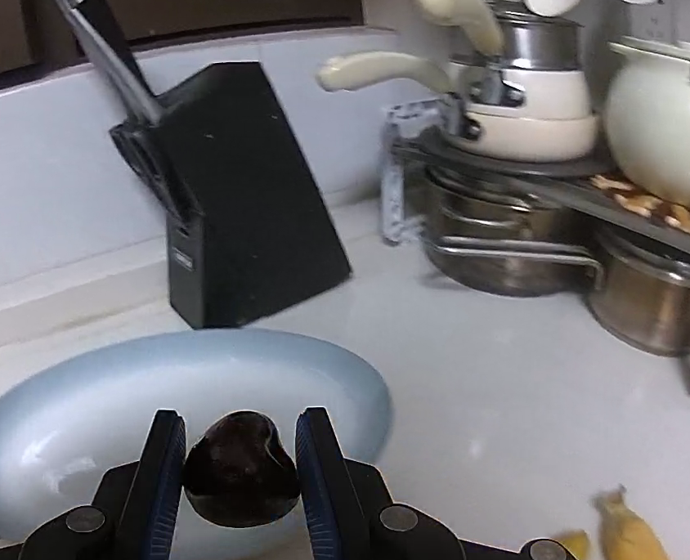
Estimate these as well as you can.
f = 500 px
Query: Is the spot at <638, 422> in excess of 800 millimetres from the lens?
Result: No.
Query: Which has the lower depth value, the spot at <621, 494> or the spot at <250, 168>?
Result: It looks like the spot at <621, 494> is nearer.
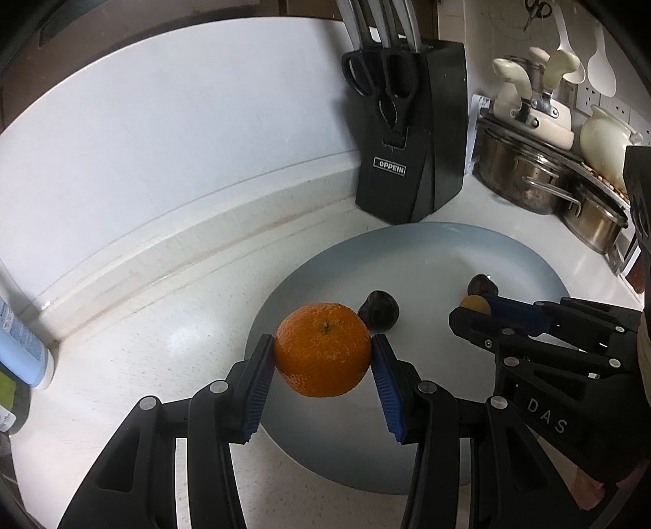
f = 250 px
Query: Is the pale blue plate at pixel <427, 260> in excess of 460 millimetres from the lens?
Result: No.
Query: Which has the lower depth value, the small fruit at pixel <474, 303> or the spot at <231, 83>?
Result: It looks like the small fruit at pixel <474, 303> is nearer.
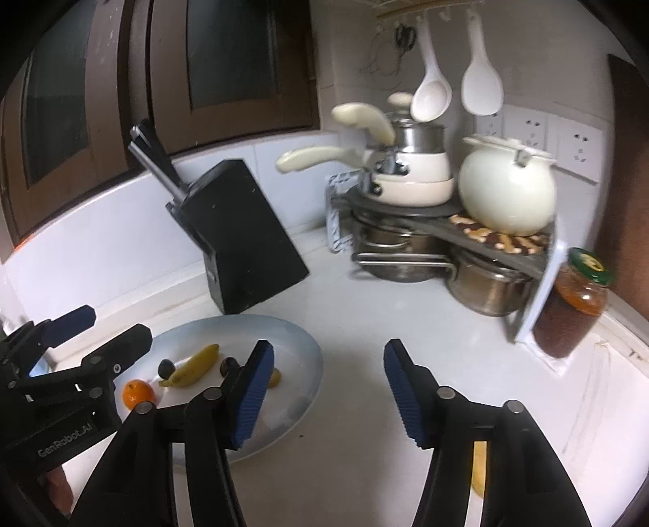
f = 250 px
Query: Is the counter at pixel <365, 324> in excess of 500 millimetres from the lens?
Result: No.
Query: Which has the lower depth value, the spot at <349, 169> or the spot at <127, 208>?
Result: It looks like the spot at <127, 208> is nearer.
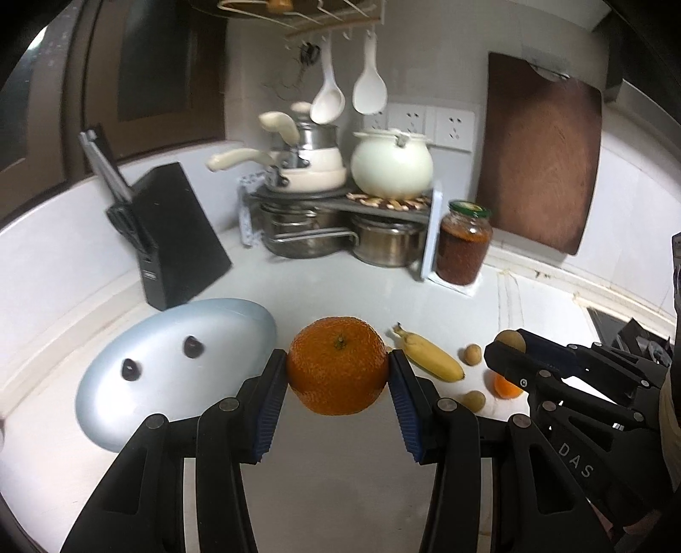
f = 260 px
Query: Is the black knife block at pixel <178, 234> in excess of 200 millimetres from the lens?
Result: Yes.
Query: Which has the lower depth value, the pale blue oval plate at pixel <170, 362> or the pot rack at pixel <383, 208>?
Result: It looks like the pale blue oval plate is nearer.
